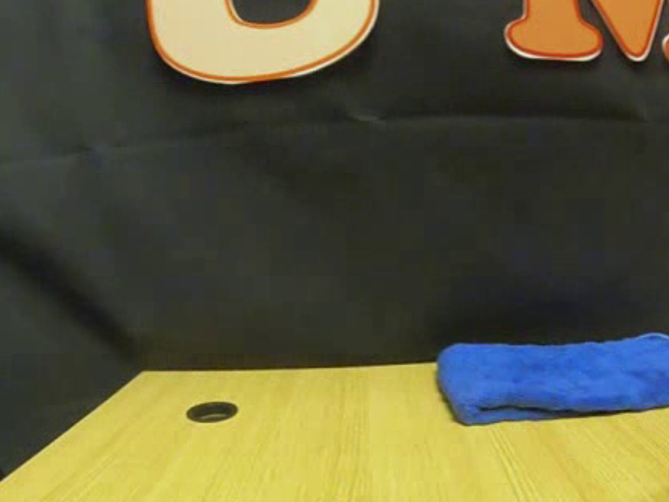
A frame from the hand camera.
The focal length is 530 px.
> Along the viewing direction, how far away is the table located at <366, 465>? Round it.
16 inches
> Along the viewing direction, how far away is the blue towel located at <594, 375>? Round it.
19 inches
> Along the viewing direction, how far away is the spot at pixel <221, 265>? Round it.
25 inches
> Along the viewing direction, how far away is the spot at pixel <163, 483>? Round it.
15 inches
